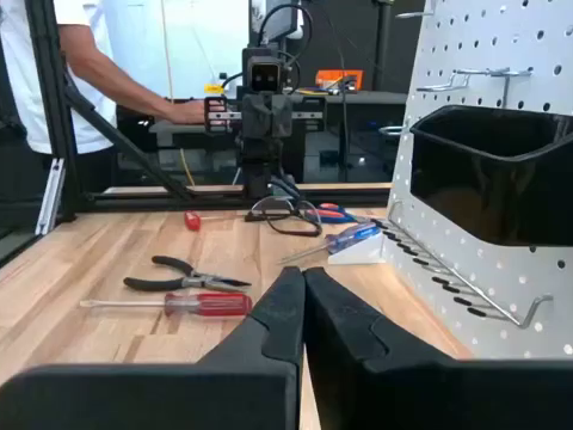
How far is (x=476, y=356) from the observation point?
0.339 metres

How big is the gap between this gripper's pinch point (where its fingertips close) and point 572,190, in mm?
146

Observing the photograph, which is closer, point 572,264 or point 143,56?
point 572,264

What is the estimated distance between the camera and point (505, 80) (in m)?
0.323

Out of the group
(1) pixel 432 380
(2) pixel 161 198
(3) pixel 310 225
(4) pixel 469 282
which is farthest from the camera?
(2) pixel 161 198

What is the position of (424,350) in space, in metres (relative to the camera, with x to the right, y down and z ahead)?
(0.022, 0.021, 0.062)

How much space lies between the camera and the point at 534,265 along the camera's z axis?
28.8 centimetres

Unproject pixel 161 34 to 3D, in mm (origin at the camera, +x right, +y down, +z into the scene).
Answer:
(-717, -1036, 2177)

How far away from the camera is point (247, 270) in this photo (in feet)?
1.650

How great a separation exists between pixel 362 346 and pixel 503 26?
362 mm

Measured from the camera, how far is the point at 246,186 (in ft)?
2.458

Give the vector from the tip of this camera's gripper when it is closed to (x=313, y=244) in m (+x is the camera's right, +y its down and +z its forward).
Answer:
(0.034, 0.025, 0.479)

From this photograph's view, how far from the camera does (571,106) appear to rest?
0.858 ft

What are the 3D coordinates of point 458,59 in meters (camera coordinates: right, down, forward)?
(0.167, -0.152, 0.384)

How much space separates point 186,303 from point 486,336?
289 mm

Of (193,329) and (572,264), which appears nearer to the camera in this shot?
(572,264)

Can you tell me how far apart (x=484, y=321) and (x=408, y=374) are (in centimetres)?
33.5

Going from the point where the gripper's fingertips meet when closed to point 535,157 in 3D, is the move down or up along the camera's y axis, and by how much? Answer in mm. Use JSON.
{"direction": "up", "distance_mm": 44}

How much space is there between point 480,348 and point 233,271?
287 millimetres

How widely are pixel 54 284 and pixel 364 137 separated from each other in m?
0.905

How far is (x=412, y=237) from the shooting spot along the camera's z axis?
1.491ft

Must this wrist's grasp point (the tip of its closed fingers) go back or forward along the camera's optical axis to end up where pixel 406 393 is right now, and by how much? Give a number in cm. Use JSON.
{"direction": "back", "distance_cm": 6.5}

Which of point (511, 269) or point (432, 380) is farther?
point (511, 269)

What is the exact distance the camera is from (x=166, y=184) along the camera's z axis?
2.423 ft

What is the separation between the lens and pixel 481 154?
0.621ft

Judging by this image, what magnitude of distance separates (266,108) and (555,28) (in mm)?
340

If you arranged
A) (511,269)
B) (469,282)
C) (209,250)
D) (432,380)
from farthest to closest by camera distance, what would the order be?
1. (209,250)
2. (469,282)
3. (511,269)
4. (432,380)
